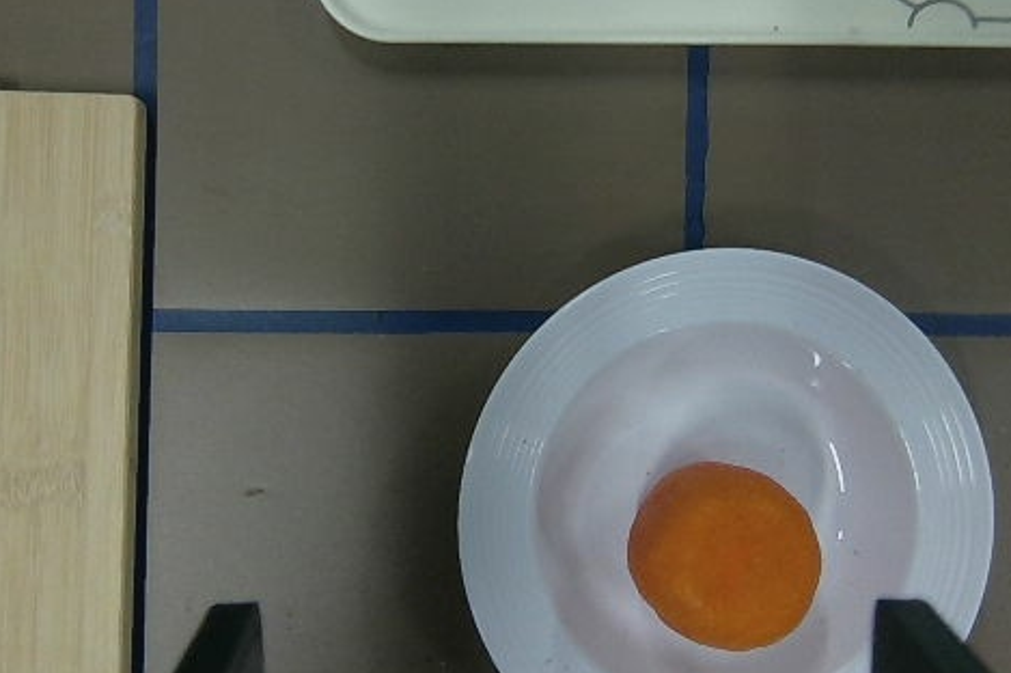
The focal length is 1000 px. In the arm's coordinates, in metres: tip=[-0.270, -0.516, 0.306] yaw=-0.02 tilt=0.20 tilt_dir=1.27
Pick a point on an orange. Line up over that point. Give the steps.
Orange: at (721, 540)
Spot straight below the gripper: (480, 456)
Gap right in the image ≈ 0.092 m
Gap up in the image ≈ -0.030 m
Image right, in the arm's axes = (cos(yaw), sin(yaw)) = (cos(-0.02), sin(-0.02)) = (1.000, -0.020)
Image up, in the arm's axes = (-sin(yaw), cos(yaw)) = (0.020, 1.000)
Move = gap right × image right + gap up × image up = 0.092 × (1.000, -0.020) + (-0.030) × (0.020, 1.000) = (0.091, -0.032) m
Target = tip + move = (-0.270, -0.516) + (0.091, -0.032) = (-0.179, -0.548) m
Length of the move = √(0.091² + (-0.032)²) = 0.096 m
Lined up to begin with (within 0.02 m)? 0.096 ≥ 0.02, so no
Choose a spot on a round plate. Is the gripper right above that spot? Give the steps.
Round plate: at (759, 361)
Spot straight below the gripper: (480, 456)
Gap right in the image ≈ 0.126 m
Gap up in the image ≈ 0.038 m
Image right, in the arm's axes = (cos(yaw), sin(yaw)) = (cos(-0.02), sin(-0.02)) = (1.000, -0.020)
Image up, in the arm's axes = (-sin(yaw), cos(yaw)) = (0.020, 1.000)
Move = gap right × image right + gap up × image up = 0.126 × (1.000, -0.020) + 0.038 × (0.020, 1.000) = (0.127, 0.035) m
Target = tip + move = (-0.270, -0.516) + (0.127, 0.035) = (-0.143, -0.481) m
Length of the move = √(0.127² + 0.035²) = 0.132 m
Lined up (within 0.02 m)? 0.132 ≥ 0.02, so no
